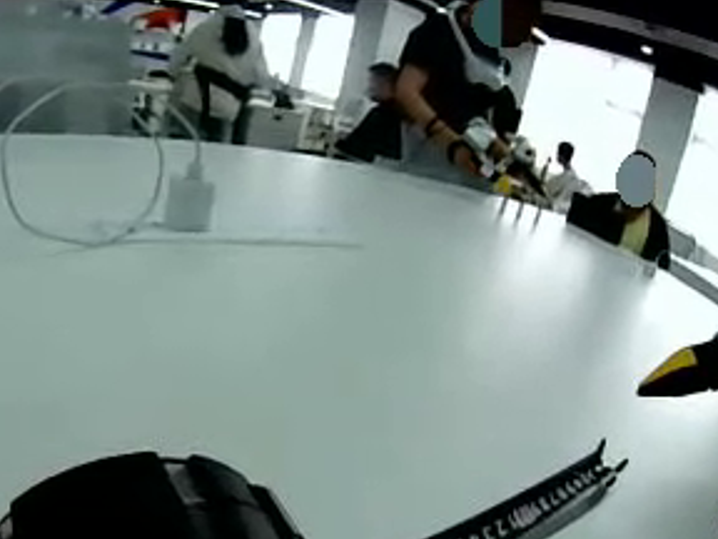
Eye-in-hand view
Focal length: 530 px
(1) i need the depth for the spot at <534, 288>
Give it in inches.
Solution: 28.9
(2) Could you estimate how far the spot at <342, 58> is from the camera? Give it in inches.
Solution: 248.4
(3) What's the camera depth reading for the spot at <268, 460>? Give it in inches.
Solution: 9.5
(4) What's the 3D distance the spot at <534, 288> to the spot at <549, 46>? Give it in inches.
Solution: 240.0
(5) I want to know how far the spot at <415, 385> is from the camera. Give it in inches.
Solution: 14.1
